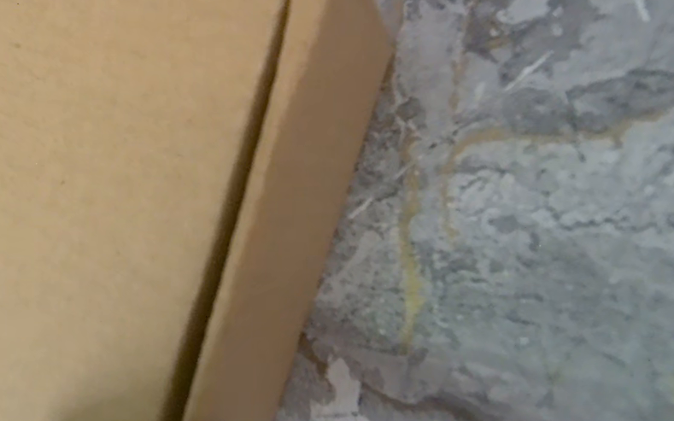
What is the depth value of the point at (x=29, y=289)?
91 mm

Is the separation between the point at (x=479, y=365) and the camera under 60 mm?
no

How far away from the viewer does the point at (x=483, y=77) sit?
125 mm

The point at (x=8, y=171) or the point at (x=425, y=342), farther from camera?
the point at (x=425, y=342)

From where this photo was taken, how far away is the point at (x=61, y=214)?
90 mm

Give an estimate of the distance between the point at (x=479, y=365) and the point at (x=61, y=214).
83 mm

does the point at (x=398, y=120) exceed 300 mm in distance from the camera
no

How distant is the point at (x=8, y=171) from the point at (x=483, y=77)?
92 mm

